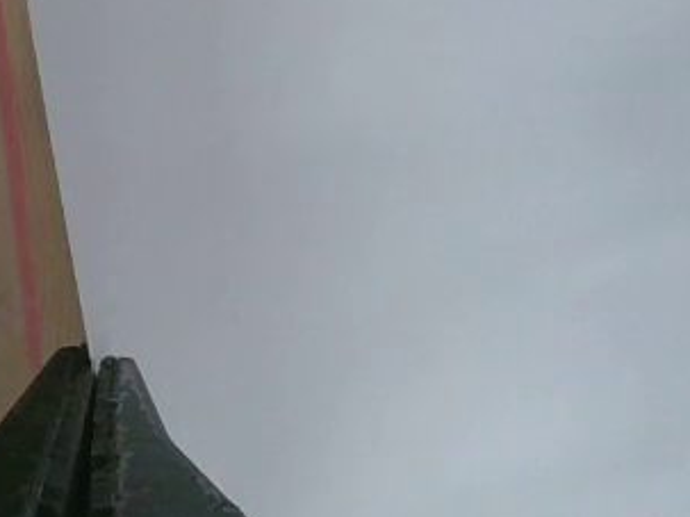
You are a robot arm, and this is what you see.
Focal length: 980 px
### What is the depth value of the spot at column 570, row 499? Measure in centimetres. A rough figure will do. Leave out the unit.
36

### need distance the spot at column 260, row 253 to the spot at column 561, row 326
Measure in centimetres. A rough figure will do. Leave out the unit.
11

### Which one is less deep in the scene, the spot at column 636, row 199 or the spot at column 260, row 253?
spot at column 260, row 253

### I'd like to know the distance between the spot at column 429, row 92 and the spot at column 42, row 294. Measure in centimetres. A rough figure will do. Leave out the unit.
12

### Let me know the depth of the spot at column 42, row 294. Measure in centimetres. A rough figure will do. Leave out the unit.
24

